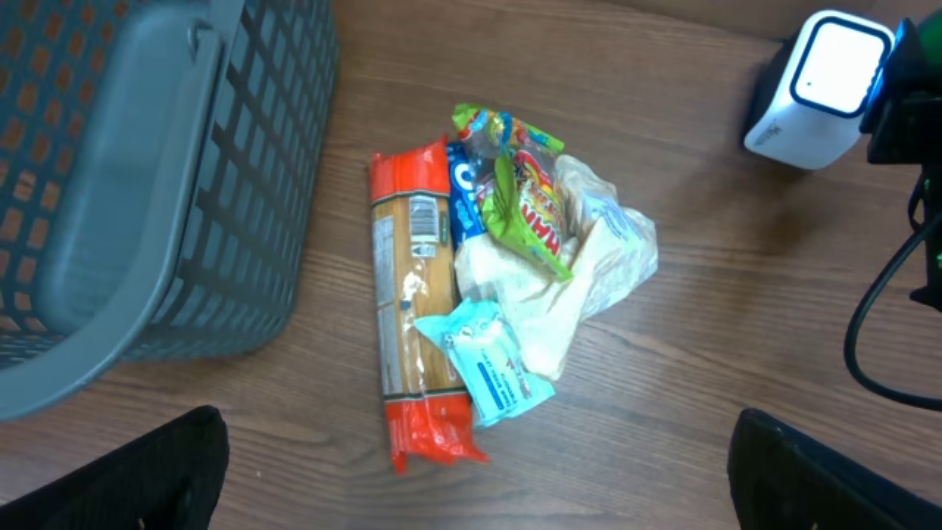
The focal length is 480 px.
Prompt: Along the viewing direction, how far away is the small blue packet @ (473, 333) in cm?
Response: 39.1cm.

Prompt: State the distance between the gripper fingertips and the dark grey lattice basket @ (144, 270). I need it in cm.
Response: 18.9cm.

